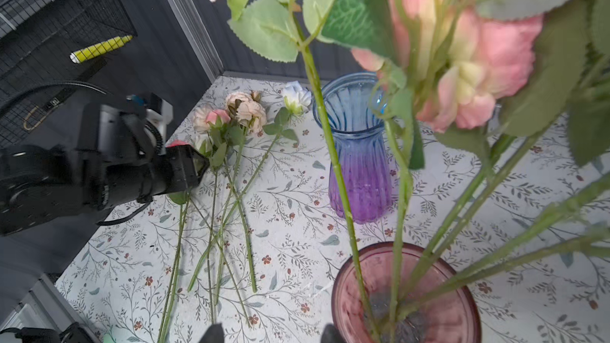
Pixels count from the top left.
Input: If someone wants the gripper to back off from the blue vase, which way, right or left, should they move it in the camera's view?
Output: Left
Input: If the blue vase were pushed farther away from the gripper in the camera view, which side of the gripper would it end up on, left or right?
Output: Right
